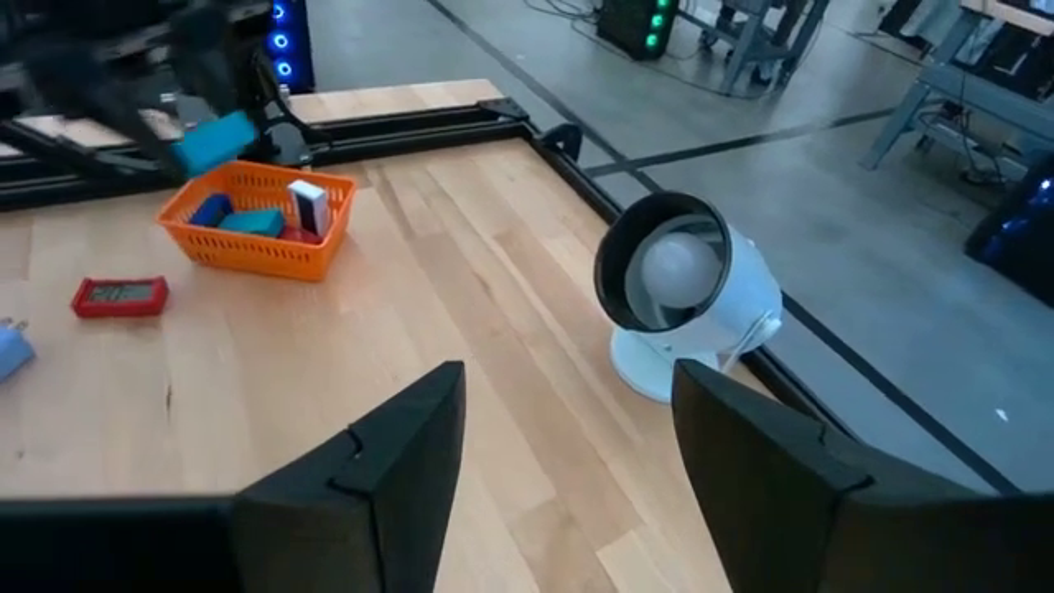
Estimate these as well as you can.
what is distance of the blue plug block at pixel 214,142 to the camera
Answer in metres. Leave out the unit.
0.300
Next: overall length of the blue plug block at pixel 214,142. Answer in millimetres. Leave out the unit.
43
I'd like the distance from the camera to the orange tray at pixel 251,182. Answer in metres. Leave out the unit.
0.551
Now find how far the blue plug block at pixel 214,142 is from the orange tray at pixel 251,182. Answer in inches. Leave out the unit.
10.8
